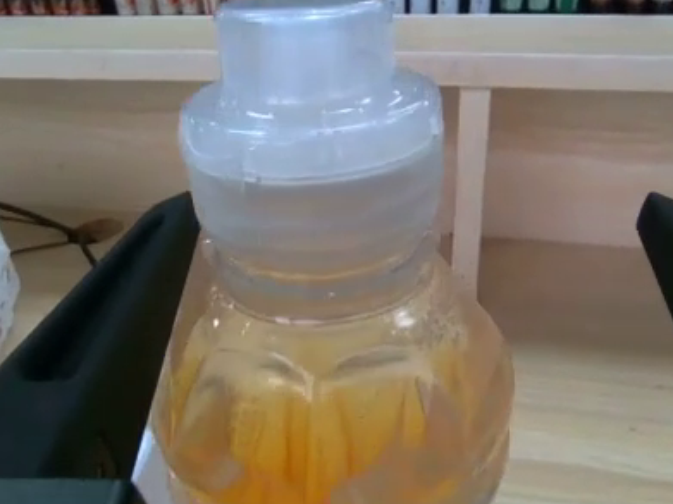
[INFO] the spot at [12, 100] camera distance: 529 mm.
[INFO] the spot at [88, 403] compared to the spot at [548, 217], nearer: The spot at [88, 403].
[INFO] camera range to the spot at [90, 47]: 370 mm.
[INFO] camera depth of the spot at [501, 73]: 292 mm.
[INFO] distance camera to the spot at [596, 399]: 312 mm.
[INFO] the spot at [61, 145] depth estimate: 542 mm.
